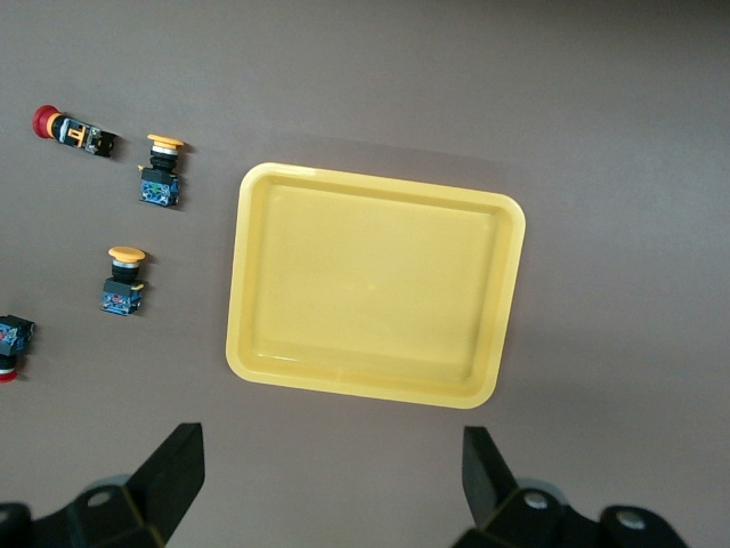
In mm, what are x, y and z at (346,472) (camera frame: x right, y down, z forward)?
(-29, 263, 591)

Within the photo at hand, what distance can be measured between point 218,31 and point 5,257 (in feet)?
1.26

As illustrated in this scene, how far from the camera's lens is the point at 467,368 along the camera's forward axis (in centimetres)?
56.6

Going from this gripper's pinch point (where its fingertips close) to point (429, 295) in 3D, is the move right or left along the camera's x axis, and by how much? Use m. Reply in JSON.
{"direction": "right", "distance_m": 0.087}

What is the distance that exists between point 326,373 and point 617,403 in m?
0.38

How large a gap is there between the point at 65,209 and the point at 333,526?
0.54 metres

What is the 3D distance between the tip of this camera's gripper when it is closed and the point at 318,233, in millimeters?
396

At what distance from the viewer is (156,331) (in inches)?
22.15

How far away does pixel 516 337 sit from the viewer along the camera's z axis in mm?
558

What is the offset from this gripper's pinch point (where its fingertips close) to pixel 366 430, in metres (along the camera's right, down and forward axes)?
(0.009, 0.145, 0.417)

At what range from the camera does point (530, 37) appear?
50.2 cm

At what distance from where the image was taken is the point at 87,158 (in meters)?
0.53

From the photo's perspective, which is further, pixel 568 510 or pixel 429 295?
pixel 429 295

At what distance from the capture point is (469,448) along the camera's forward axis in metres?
0.14

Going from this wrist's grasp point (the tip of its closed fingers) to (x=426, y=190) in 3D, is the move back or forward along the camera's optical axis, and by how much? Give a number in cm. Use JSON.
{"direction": "forward", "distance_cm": 34.4}

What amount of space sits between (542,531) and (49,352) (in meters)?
0.66

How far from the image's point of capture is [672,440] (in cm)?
57.8

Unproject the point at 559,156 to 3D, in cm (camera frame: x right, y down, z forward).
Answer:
(22.8, -14.1, 52.2)

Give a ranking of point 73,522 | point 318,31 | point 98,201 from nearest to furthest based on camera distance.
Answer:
point 73,522
point 318,31
point 98,201

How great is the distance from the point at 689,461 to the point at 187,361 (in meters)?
0.68

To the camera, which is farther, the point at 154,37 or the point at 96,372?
the point at 96,372

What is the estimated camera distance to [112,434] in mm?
586

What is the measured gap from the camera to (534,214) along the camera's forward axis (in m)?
0.53

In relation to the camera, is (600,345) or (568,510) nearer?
(568,510)

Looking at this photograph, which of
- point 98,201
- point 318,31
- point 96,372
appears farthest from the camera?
point 96,372

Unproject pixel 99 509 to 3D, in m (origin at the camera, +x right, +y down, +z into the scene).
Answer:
(-0.062, 0.054, 0.100)

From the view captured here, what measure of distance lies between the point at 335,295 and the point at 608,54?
0.43 meters
